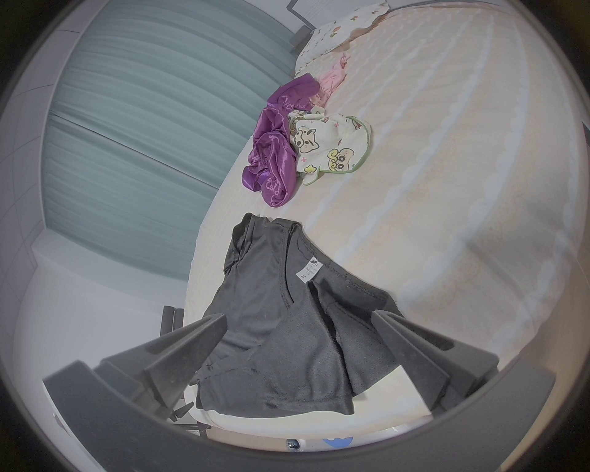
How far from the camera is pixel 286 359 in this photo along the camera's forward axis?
0.151m

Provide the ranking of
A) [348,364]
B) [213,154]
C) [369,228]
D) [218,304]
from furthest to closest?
[213,154] → [218,304] → [369,228] → [348,364]

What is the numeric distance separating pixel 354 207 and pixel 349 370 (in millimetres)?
165

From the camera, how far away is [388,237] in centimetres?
13.6

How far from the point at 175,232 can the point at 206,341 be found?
2.135 meters

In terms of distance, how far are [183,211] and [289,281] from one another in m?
1.864

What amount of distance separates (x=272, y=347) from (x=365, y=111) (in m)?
0.385

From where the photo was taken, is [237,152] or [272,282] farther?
[237,152]

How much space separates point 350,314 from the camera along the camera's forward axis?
0.423 ft

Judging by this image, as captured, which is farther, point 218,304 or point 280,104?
point 218,304

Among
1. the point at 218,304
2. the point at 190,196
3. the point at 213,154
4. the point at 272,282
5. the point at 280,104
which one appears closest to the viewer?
the point at 272,282

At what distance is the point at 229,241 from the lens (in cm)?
48.9

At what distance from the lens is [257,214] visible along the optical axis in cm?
37.9

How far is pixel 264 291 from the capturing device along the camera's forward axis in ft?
0.799

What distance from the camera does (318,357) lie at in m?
0.126

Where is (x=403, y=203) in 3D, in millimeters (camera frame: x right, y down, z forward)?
(106, -31, 134)

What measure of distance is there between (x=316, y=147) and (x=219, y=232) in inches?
21.70

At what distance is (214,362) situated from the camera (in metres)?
0.286

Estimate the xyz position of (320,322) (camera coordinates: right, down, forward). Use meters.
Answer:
(0.025, 0.084, 0.141)

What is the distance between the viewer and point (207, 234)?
0.887 m

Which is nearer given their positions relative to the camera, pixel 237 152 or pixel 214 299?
pixel 214 299

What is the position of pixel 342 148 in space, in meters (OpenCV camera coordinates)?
(0.070, -0.127, 0.209)

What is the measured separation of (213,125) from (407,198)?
165.7 centimetres
